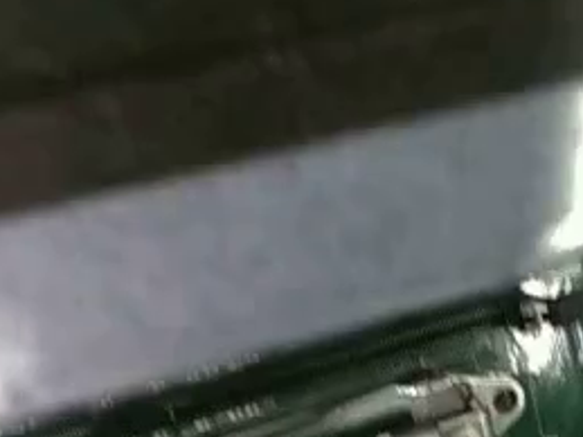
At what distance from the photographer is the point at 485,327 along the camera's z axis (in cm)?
18.7

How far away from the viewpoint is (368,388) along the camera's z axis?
7.21 inches

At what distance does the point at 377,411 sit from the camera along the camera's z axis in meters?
0.183

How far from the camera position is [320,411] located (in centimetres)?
18.2

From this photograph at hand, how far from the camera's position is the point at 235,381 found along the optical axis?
0.177m

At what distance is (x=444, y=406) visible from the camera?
0.184 m
